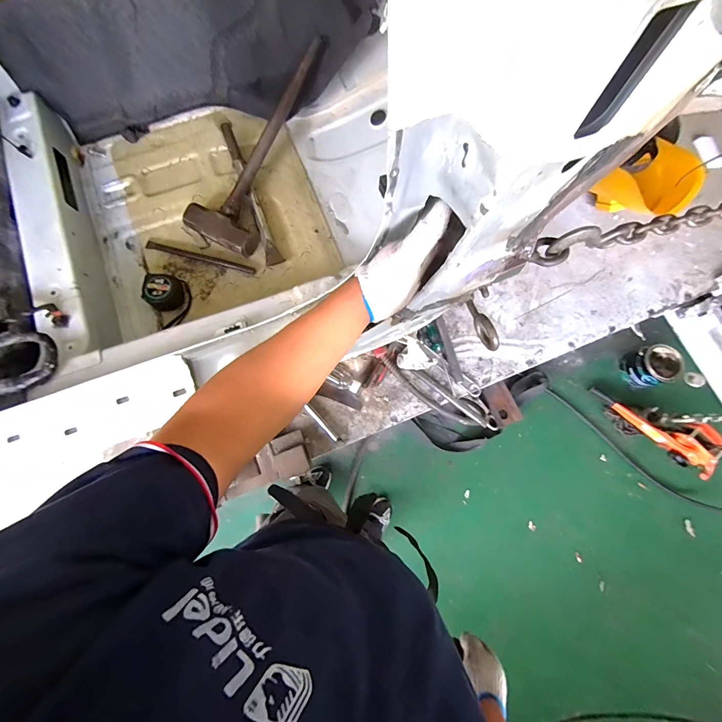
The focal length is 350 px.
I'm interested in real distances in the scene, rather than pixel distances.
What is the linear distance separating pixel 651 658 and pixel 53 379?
2065mm

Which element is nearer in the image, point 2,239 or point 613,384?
point 2,239

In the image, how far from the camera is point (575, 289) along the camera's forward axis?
1.097m

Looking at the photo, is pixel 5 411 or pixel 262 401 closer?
pixel 262 401

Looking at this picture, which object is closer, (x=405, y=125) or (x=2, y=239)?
(x=405, y=125)

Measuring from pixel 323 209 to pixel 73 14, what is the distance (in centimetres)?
51.3

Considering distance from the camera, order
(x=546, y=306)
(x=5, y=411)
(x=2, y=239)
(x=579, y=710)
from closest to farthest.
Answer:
(x=5, y=411), (x=2, y=239), (x=546, y=306), (x=579, y=710)

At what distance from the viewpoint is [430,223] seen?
369mm

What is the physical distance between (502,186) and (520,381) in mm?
1380

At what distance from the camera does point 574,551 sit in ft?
4.529

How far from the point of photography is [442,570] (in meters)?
1.309

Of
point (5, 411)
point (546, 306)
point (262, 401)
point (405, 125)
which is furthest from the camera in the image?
point (546, 306)

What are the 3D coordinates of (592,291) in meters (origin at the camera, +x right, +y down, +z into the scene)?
(0.723, -0.217, 1.097)

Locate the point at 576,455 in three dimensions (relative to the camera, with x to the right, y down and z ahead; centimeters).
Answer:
(88.9, 39.2, 145.0)

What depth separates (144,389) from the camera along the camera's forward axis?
0.518 m

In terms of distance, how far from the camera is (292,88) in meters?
0.678

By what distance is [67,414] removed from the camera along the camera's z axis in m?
0.491

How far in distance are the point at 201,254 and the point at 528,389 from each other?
1.348m

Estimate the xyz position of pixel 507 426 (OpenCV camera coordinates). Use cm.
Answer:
(61.4, 27.3, 147.0)

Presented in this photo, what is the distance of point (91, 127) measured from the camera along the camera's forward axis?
73.0 cm

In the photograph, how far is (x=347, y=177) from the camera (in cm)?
71.3

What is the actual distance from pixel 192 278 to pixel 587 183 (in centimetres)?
64.7

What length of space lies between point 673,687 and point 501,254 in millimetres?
1898
